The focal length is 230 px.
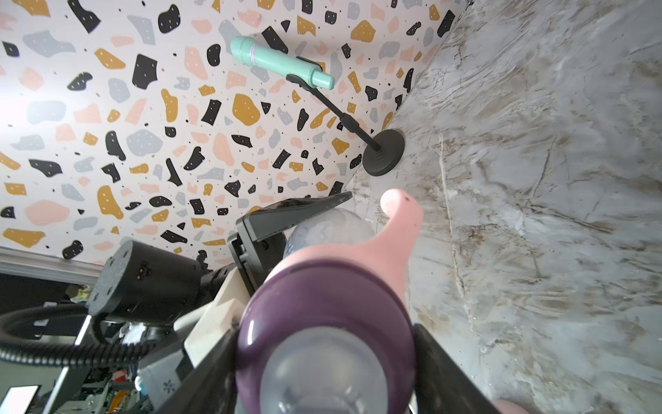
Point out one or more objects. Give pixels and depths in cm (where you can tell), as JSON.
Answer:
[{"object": "purple teat ring", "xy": [322, 312]}, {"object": "teal microphone", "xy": [279, 60], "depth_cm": 39.4}, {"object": "pink two-handled collar", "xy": [387, 243]}]

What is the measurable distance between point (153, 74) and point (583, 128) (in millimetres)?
704

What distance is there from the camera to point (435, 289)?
378 mm

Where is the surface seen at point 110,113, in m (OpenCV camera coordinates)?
(-0.413, -0.165, 0.443)

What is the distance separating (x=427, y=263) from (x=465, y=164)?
6.98 inches

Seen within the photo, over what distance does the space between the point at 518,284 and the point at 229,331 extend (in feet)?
1.205

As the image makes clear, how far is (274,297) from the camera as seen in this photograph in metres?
0.079

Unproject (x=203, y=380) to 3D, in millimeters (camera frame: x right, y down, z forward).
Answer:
(-36, 48, 69)

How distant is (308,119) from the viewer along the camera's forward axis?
588mm

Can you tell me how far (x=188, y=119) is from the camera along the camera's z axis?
49.4 cm

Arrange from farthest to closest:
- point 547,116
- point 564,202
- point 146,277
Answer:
point 547,116, point 564,202, point 146,277

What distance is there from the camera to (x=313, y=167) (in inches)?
25.75

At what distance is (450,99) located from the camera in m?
0.486

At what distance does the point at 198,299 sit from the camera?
20.0 cm

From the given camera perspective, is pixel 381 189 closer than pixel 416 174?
No

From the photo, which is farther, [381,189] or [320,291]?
[381,189]

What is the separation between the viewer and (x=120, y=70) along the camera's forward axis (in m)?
0.422

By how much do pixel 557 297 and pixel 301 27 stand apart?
604mm
